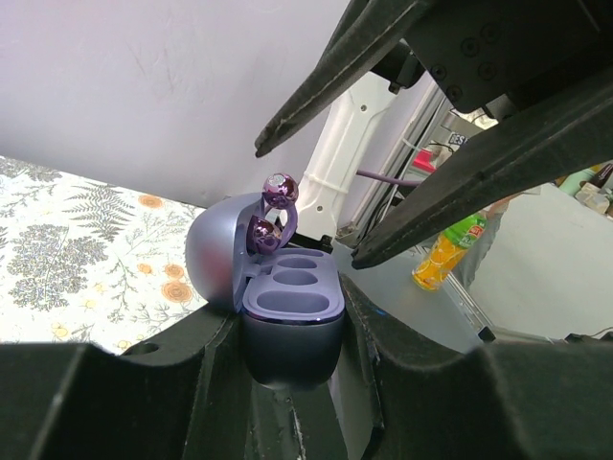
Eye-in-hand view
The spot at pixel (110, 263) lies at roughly 486 mm from the camera.
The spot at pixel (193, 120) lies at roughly 645 mm from the camera.
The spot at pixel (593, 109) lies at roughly 86 mm from the camera.
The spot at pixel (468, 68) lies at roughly 130 mm from the camera.
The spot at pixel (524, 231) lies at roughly 2287 mm from the camera.
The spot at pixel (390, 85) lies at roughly 399 mm from the camera.
